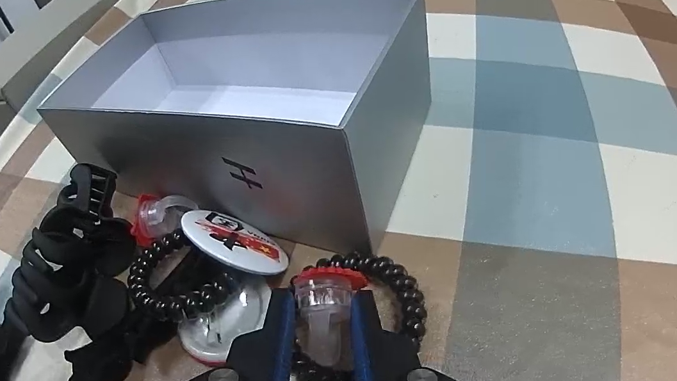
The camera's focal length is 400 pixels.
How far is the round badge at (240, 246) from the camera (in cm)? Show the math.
Actual size ≈ 4.1 cm
Endpoints: (181, 217), (286, 269)
Size in pixels = sqrt((286 - 181)^2 + (269 - 217)^2) = 117 px
Distance = focal length * actual size / size in pixels = 400 * 4.1 / 117 = 14.0 cm
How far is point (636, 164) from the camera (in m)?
0.140
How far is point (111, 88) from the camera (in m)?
0.205
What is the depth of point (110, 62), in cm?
20.1
